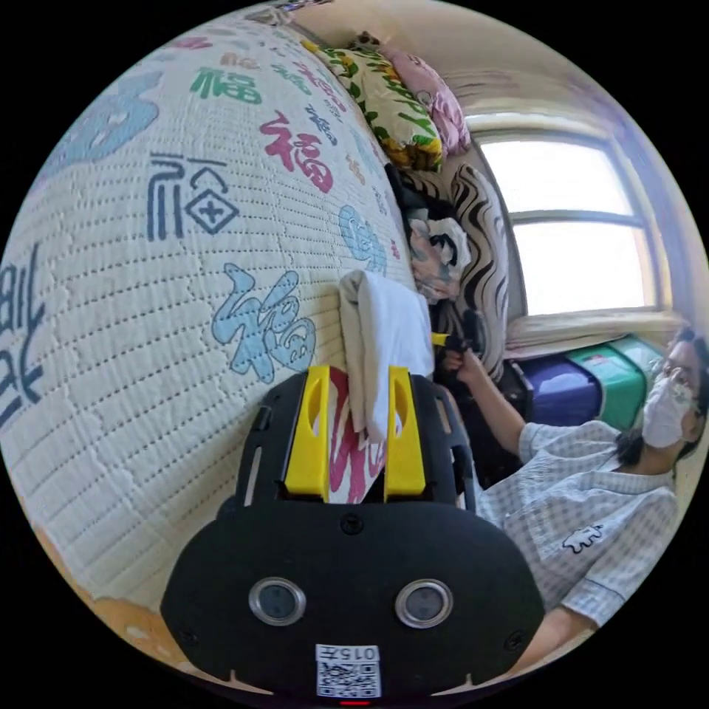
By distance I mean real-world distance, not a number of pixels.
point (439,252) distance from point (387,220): 27 cm
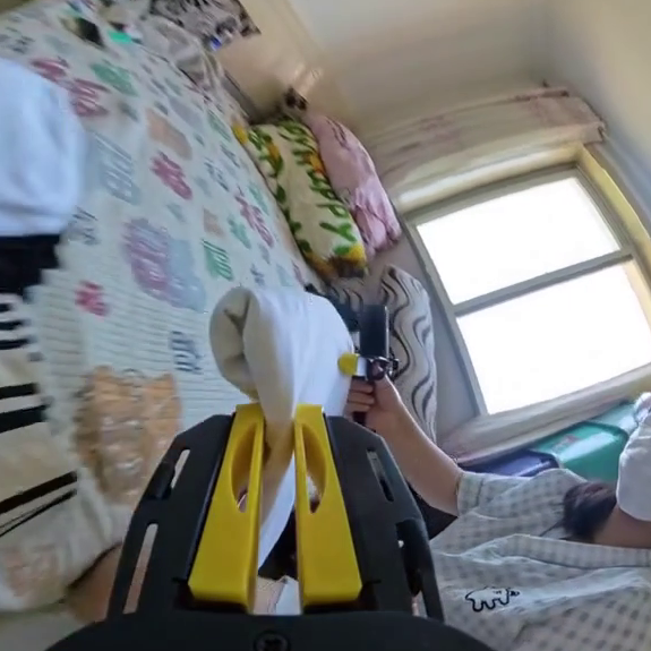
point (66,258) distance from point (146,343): 15 cm
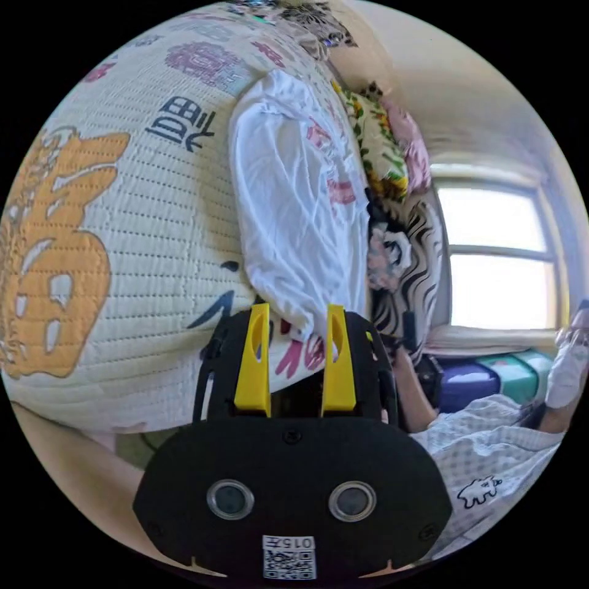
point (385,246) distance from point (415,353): 51 cm
